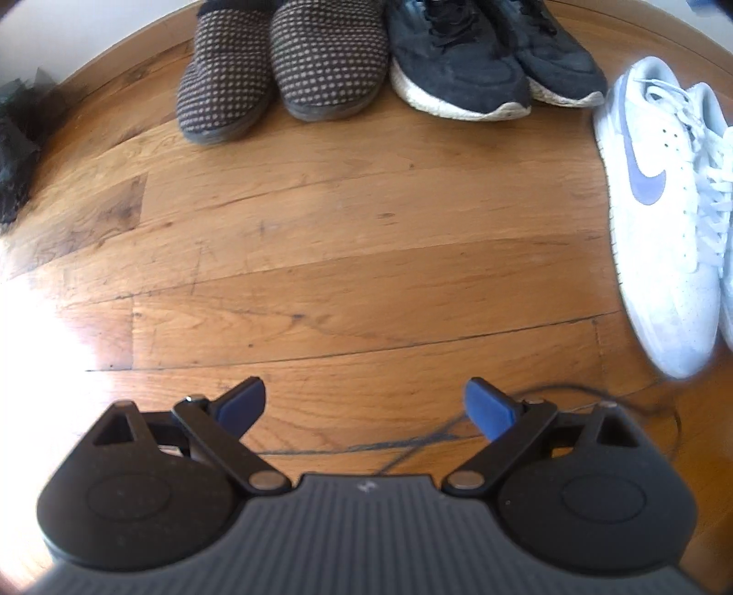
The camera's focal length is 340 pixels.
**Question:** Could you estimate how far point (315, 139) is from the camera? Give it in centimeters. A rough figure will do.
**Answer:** 26cm

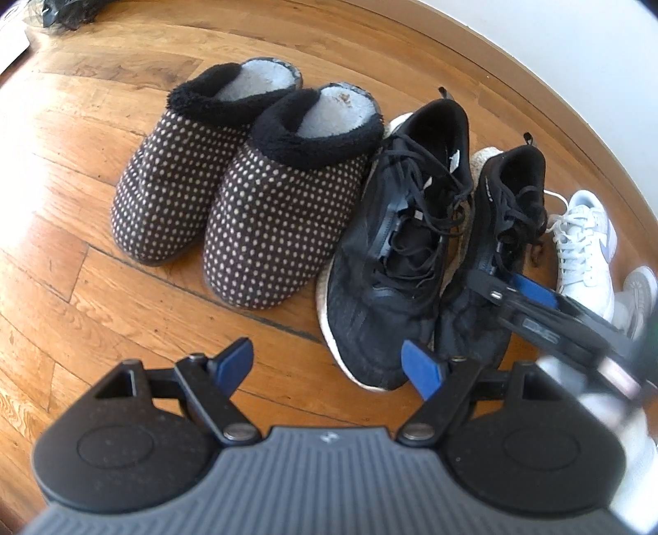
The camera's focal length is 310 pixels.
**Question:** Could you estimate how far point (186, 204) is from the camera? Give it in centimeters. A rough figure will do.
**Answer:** 20cm

